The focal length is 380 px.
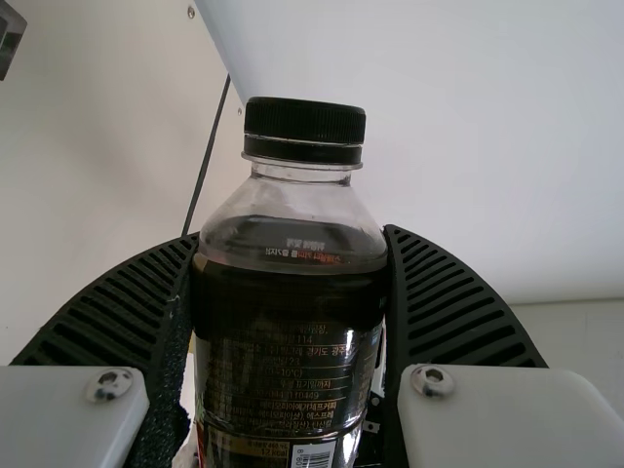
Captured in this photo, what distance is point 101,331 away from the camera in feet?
0.275

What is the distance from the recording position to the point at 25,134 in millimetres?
301

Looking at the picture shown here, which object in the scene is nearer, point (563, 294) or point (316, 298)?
point (316, 298)

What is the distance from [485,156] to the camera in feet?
2.506

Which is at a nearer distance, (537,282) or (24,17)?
(24,17)

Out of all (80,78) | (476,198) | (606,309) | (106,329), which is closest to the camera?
(106,329)

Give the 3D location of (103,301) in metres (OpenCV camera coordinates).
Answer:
(-0.049, 0.017, 0.090)

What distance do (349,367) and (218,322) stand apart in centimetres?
3.8

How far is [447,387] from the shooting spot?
0.211 ft

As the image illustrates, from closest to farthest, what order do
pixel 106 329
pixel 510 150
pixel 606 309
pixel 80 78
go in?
pixel 106 329 → pixel 80 78 → pixel 510 150 → pixel 606 309

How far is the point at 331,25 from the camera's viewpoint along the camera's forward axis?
0.557 meters

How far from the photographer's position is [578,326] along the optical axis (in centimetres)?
131.3

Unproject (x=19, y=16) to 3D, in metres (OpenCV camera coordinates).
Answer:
(-0.215, -0.156, 0.278)

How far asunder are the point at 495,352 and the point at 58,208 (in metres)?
0.384

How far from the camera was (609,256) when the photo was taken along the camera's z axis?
1032 millimetres

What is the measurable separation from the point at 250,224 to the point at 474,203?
35.98 inches

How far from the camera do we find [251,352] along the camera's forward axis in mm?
99

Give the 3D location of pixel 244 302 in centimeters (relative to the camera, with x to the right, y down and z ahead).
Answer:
(-1.7, 1.9, 9.6)

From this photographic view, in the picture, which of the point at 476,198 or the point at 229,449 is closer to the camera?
the point at 229,449

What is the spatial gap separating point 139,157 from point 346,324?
0.425 metres

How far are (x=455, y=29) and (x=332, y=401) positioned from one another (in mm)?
566

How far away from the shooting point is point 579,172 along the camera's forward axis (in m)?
0.748

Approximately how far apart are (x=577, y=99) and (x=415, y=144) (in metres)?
0.276
